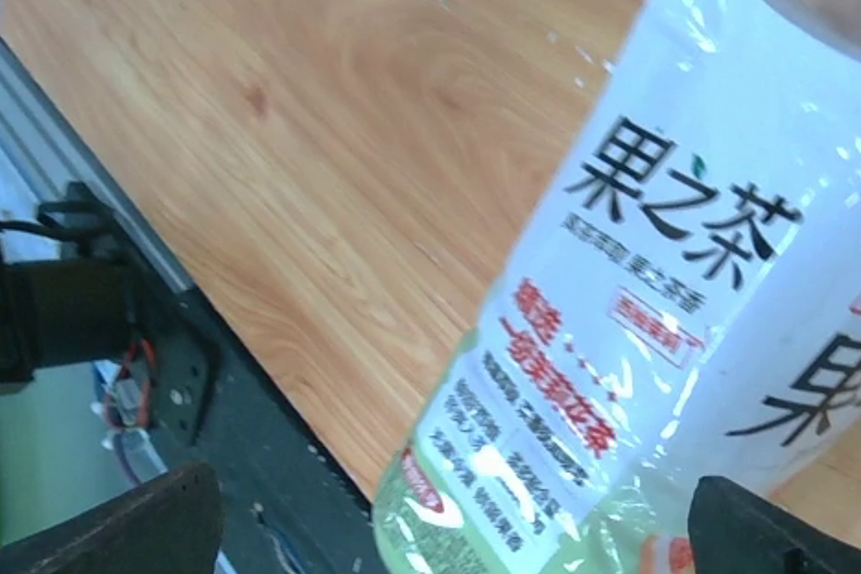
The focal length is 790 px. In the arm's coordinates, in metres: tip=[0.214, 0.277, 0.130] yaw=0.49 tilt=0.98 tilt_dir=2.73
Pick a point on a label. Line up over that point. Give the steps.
Label: at (635, 336)
Spot straight below the gripper: (567, 447)
Error right in the picture ≈ 0.017 m
Error up in the picture ≈ 0.025 m
Picture right, in the arm's axes = (cos(yaw), sin(yaw)) = (cos(0.49), sin(0.49)) = (0.882, 0.471)
Picture up, in the arm's axes = (-sin(yaw), cos(yaw)) = (-0.471, 0.882)
Move = error right × picture right + error up × picture up = 0.017 × (0.882, 0.471) + 0.025 × (-0.471, 0.882) = (0.003, 0.030) m
Target = tip + move = (0.214, 0.277) + (0.003, 0.030) = (0.217, 0.307) m
Length of the move = √(0.003² + 0.030²) = 0.030 m
Already lined up (within 0.02 m)? 0.030 ≥ 0.02, so no
